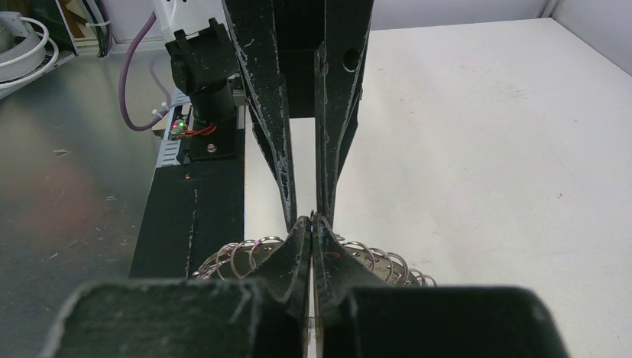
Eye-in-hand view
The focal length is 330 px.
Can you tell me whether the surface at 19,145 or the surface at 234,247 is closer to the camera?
the surface at 234,247
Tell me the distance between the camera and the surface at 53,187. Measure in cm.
44.7 centimeters
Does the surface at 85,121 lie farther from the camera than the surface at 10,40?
nope
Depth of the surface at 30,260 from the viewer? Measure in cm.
37.5 centimeters
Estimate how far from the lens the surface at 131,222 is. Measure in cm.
40.5 centimeters
